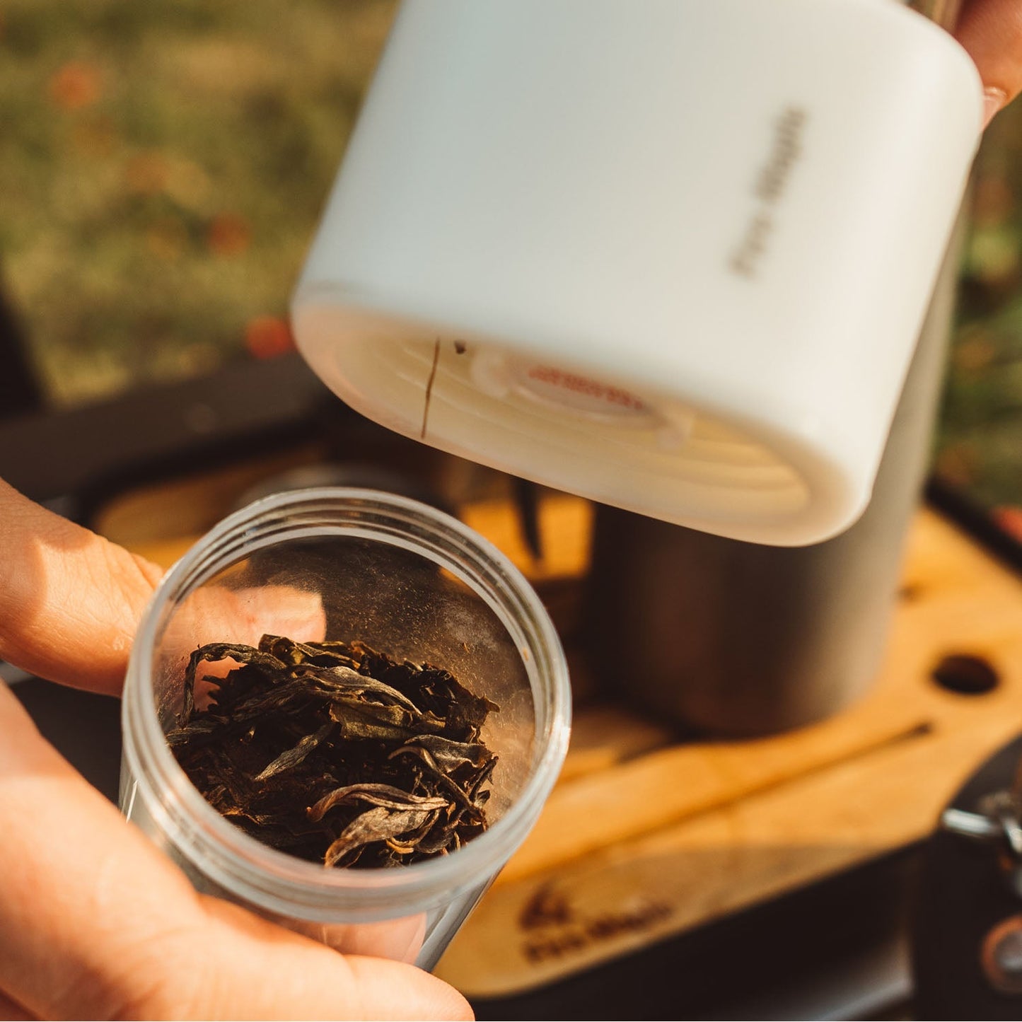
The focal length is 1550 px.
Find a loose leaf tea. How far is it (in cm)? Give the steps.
Location: (339, 749)
Edges: (182, 712), (489, 789)
Size in pixels = sqrt((489 - 182)^2 + (789 - 712)^2) = 317 px
True size ≈ 4.8 cm
Distance = focal length * true size / size in pixels = 1550 * 4.8 / 317 = 23.5 cm
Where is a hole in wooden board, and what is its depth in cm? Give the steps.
Location: (966, 675)
Edges: (933, 670), (999, 680)
Size in pixels = sqrt((999 - 933)^2 + (680 - 670)^2) = 67 px
True size ≈ 1.6 cm
Distance = focal length * true size / size in pixels = 1550 * 1.6 / 67 = 37.0 cm
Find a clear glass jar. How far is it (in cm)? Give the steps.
Location: (395, 615)
Edges: (349, 493), (349, 950)
Size in pixels = 950 - 493 = 457 px
True size ≈ 7.1 cm
Distance = focal length * true size / size in pixels = 1550 * 7.1 / 457 = 24.1 cm
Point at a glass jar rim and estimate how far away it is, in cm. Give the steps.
Location: (273, 863)
Edges: (215, 879), (487, 542)
Size in pixels = sqrt((487 - 215)^2 + (879 - 542)^2) = 433 px
True size ≈ 6.1 cm
Distance = focal length * true size / size in pixels = 1550 * 6.1 / 433 = 21.8 cm
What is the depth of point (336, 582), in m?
0.253
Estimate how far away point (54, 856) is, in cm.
20.7
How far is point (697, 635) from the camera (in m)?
0.322
